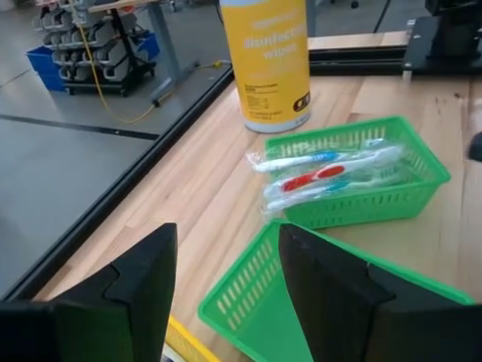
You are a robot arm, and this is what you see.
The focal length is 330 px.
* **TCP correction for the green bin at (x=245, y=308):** Right 29 millimetres; down 144 millimetres
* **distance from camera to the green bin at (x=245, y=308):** 285 millimetres
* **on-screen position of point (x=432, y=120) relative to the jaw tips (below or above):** Above
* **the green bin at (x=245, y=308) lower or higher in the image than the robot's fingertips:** Lower
